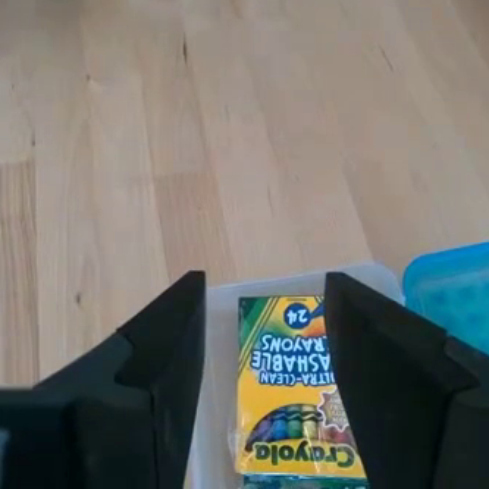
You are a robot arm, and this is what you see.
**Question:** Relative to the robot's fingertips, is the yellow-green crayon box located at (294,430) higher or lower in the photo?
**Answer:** lower

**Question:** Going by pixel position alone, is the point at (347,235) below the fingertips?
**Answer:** no

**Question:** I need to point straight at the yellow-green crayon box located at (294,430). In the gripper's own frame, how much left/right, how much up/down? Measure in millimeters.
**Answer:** 31 right, then 133 down

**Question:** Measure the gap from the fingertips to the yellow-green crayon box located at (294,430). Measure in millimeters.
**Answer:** 170

